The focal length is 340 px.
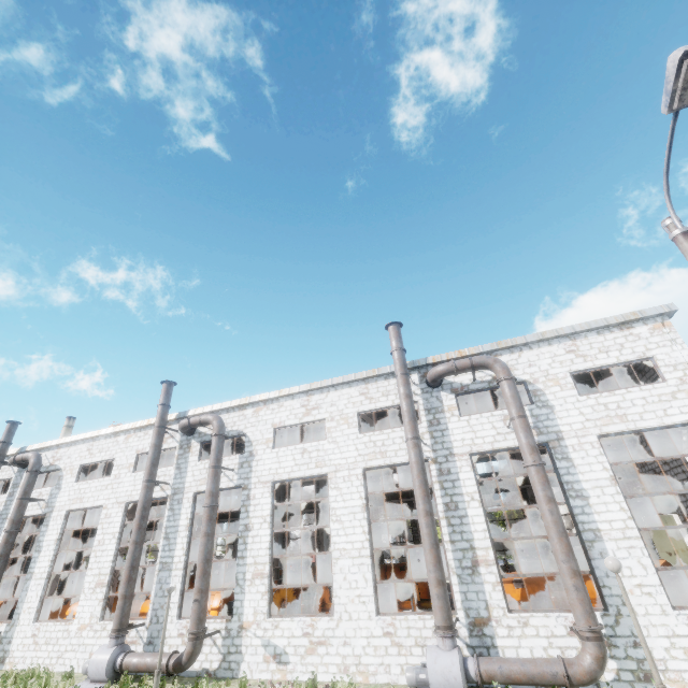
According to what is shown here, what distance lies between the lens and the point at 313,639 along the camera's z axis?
1280 centimetres

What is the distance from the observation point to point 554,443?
1290cm

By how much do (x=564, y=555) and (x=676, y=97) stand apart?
1153cm

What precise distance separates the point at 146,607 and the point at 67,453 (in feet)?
35.1

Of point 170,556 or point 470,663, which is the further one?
point 170,556

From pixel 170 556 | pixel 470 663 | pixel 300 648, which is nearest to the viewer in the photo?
pixel 470 663

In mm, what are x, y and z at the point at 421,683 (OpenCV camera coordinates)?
(2336, 10167, 10312)

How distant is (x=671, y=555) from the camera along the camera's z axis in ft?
63.6

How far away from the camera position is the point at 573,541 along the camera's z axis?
4262cm

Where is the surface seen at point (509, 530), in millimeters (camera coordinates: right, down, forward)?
(22530, 25466, 46969)

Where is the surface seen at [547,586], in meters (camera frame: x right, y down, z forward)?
(7.88, 9.38, 13.30)

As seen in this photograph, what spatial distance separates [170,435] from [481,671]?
1743 cm

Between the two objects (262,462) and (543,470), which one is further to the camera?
(262,462)

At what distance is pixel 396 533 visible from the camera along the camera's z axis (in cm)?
4972

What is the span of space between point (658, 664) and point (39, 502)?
29571 mm

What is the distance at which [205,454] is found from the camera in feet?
85.1

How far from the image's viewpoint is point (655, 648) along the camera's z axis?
980 centimetres

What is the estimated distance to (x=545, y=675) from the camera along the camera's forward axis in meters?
9.45

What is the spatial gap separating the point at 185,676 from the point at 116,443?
496 inches

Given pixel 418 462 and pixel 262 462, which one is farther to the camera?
pixel 262 462

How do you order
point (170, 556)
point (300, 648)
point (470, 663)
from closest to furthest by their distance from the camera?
point (470, 663)
point (300, 648)
point (170, 556)

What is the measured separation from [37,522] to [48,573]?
2698 cm

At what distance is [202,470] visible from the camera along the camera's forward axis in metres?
17.8
